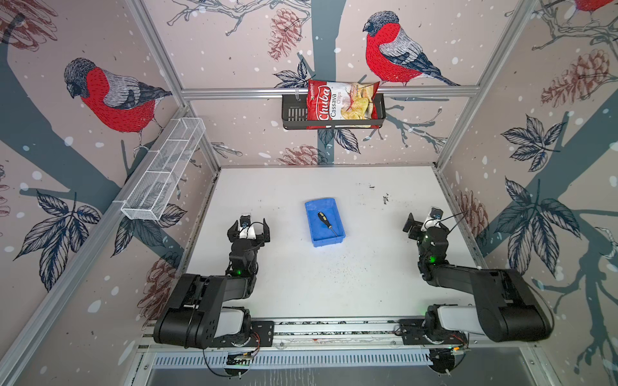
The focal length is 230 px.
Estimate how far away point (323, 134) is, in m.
1.145
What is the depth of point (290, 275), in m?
0.879
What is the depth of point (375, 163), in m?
1.273
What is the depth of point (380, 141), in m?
1.168
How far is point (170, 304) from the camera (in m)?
0.445
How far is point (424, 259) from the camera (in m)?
0.706
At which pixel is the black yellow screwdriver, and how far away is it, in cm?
(321, 215), 101.0 cm
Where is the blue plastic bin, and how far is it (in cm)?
(322, 235), 98.3 cm
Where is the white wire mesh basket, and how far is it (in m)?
(150, 196), 0.716 m
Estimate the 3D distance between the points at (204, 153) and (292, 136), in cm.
45.1
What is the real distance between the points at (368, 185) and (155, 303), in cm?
97.0
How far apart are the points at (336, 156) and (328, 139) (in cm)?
12.0
